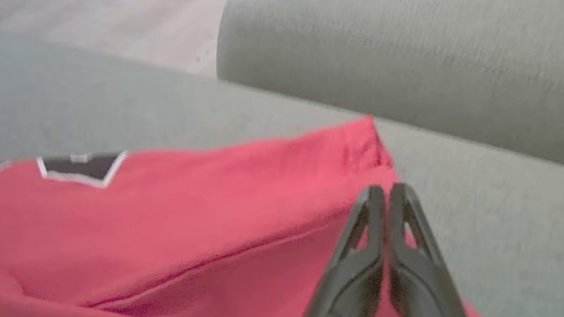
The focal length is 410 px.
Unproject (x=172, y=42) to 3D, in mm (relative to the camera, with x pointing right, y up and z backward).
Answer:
(-256, 280, -1085)

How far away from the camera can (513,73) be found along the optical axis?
1.114ft

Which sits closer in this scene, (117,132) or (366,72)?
(117,132)

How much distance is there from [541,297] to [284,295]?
0.114 meters

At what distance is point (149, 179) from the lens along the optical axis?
0.221 m

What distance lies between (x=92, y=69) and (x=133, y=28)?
875mm

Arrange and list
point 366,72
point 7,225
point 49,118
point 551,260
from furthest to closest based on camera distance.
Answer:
point 366,72 → point 49,118 → point 7,225 → point 551,260

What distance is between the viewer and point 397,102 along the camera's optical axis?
0.400 m

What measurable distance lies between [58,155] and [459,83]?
0.313 meters

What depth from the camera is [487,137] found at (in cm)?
36.3

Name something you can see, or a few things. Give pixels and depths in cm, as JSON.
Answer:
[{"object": "jersey", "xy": [97, 249], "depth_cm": 19.0}]

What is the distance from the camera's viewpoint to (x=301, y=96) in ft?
1.497

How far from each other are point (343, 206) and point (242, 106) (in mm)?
147

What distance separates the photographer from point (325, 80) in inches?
17.12

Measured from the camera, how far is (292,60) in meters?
0.448

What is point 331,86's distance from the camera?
0.433m

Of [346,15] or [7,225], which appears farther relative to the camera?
[346,15]

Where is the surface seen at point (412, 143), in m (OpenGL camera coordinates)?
(0.084, 0.010, -0.258)
